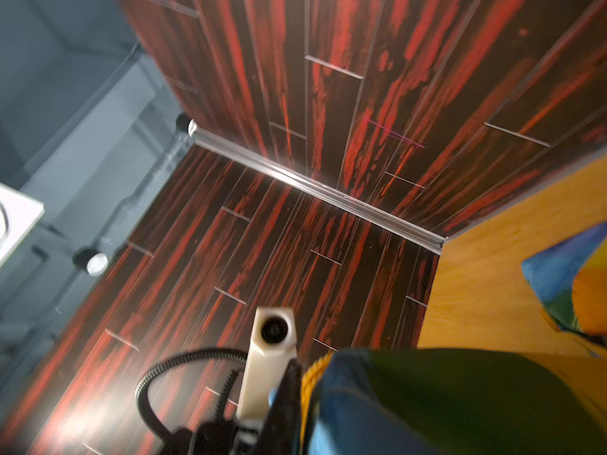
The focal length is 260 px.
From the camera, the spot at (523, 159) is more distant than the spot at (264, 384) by twenty-seven centimetres.
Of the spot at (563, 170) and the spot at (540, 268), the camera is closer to the spot at (540, 268).
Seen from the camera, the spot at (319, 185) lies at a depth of eighty-eight centimetres.
